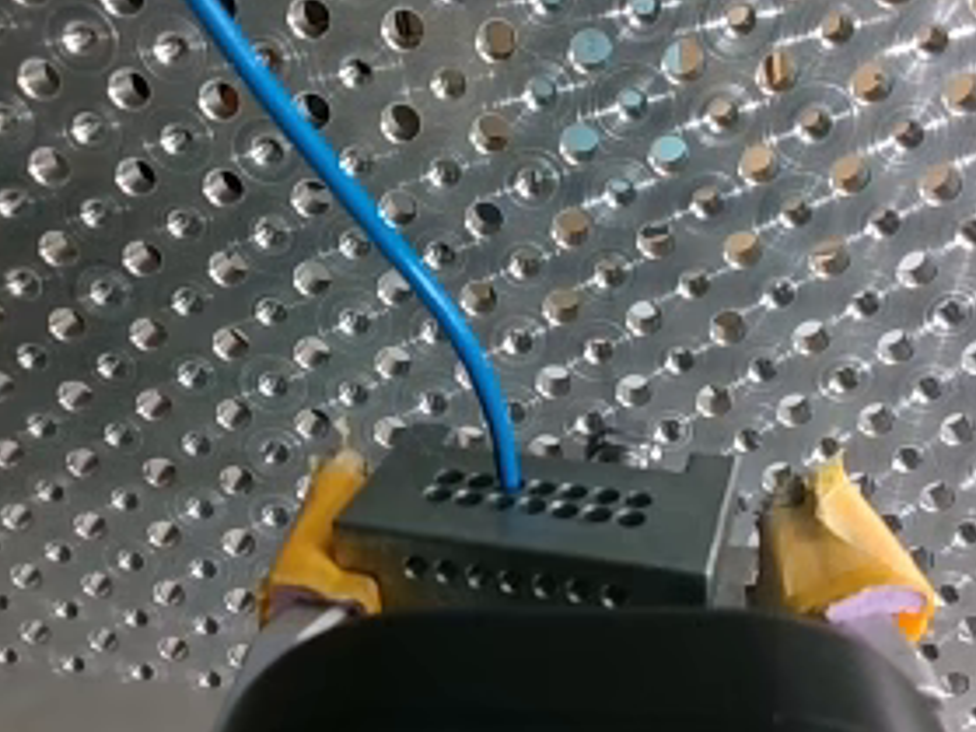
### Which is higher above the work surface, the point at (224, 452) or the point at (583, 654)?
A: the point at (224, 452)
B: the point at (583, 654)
B: the point at (583, 654)

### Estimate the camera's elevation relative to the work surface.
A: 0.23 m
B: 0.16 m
A: 0.23 m

